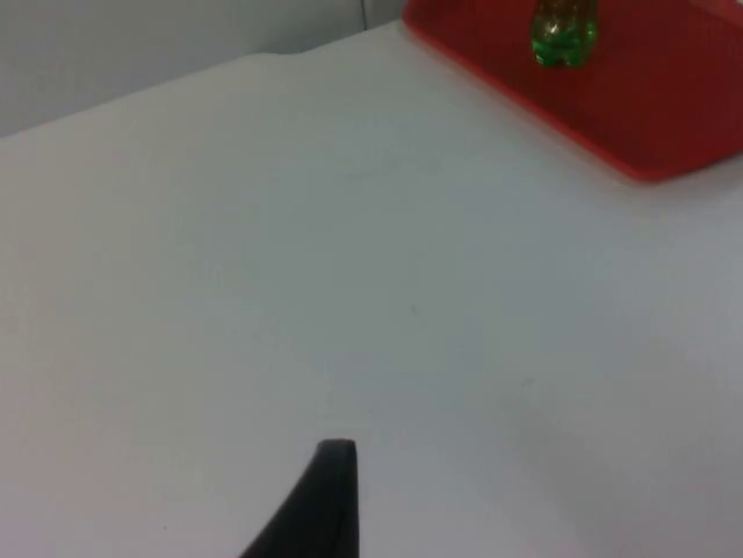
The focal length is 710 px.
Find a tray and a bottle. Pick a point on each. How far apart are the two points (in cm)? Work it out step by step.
Tray: pixel (672, 104), depth ≈ 62.3 cm
Bottle: pixel (562, 33), depth ≈ 64.7 cm
Offset in the image plane ≈ 11.4 cm
Depth offset = 64.7 - 62.3 = 2.4 cm
Total distance = √(offset in the image plane² + depth offset²) = √(11.4² + 2.4²) = 11.6 cm
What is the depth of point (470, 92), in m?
0.668
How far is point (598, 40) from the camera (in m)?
0.698
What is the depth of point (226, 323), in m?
0.510
